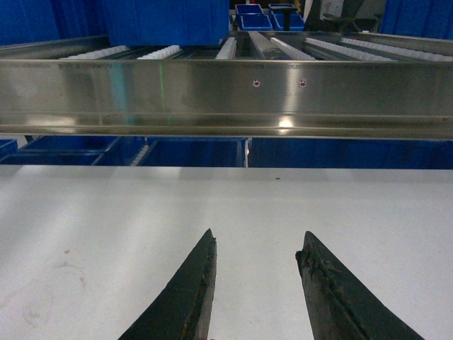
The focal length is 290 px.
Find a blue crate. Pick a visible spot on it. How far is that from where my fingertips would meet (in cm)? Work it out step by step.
Where the fingertips would meet: pixel (257, 240), depth ≈ 10.1 cm
Blue crate: pixel (136, 23), depth ≈ 77.1 cm
Ahead = object depth − fingertip depth = 77.1 − 10.1 = 67.0 cm
Right of the fingertips ≈ -27.1 cm
Down from the fingertips ≈ -44.1 cm
Total distance = √(ahead² + right² + down²) = √(67.0² + (-27.1)² + (-44.1)²) = 84.7 cm
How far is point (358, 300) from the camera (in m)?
0.069
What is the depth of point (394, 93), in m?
0.362
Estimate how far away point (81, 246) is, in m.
0.352
